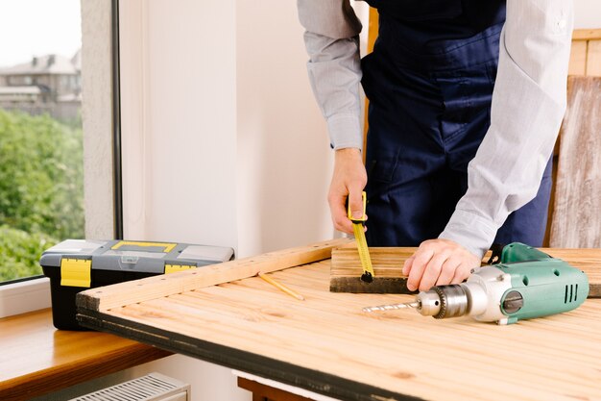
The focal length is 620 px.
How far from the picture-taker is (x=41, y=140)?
154 centimetres

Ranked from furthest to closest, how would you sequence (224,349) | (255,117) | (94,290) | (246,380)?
(255,117), (246,380), (94,290), (224,349)

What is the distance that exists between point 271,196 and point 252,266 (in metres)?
0.52

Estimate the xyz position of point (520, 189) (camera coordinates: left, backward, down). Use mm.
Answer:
(-349, -989, -17)

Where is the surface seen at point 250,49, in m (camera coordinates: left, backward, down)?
(0.12, -1.47, -0.35)

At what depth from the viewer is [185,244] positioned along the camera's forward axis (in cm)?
136

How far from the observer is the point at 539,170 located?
1.01 m

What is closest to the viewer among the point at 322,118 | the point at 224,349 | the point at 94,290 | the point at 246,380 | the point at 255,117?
the point at 224,349

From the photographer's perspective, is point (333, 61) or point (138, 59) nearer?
point (333, 61)

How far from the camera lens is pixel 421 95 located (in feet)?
4.09

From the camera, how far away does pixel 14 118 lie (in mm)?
1470

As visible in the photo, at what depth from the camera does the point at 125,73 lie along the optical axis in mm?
1595

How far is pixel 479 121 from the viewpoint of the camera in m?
1.21

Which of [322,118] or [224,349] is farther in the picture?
[322,118]

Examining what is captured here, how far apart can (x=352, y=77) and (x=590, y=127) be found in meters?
0.77

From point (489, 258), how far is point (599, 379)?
50cm

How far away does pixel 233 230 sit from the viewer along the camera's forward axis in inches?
58.5

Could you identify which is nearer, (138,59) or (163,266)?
(163,266)

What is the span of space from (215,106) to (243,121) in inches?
3.0

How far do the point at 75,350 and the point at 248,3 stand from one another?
2.76 ft

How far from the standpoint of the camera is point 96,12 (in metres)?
1.59

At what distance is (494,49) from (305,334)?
720mm

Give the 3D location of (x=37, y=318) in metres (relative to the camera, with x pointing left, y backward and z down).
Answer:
(0.58, -1.39, 0.26)
